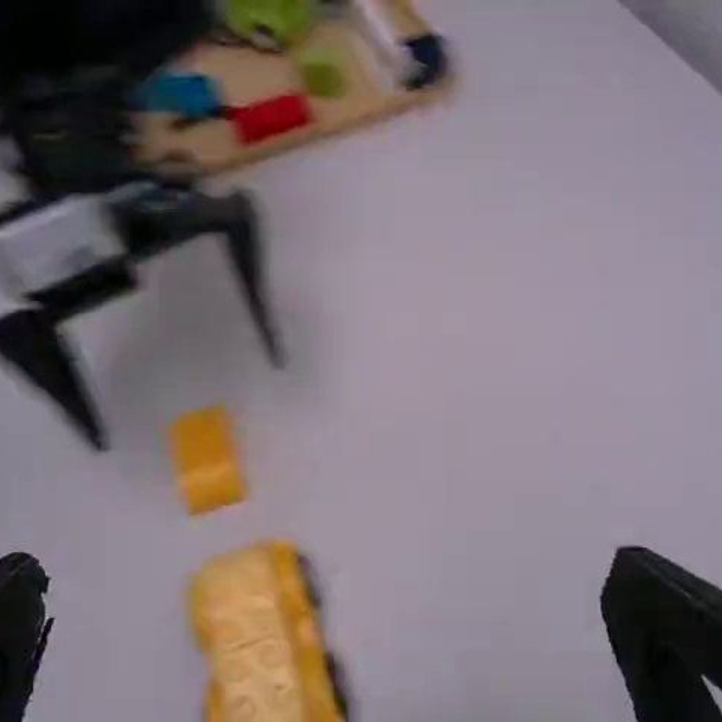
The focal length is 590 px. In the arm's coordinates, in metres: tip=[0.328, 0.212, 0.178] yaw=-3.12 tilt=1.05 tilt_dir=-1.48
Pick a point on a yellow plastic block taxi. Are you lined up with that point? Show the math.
Yellow plastic block taxi: at (253, 594)
Spot straight below the gripper: (393, 697)
Error right in the image ≈ -0.059 m
Error up in the image ≈ 0.040 m
Image right, in the arm's axes = (cos(yaw), sin(yaw)) = (cos(-3.12), sin(-3.12)) = (-1.000, -0.022)
Image up, in the arm's axes = (-sin(yaw), cos(yaw)) = (0.022, -1.000)
Move = error right * image right + error up * image up = -0.059 * (-1.000, -0.022) + 0.040 * (0.022, -1.000) = (0.060, -0.039) m
New position = tip + move = (0.328, 0.212) + (0.060, -0.039) = (0.388, 0.173) m
Length of the move = sqrt(0.060^2 + (-0.039)^2) = 0.072 m
Lined up (within 0.02 m)? 0.072 >= 0.02, so no
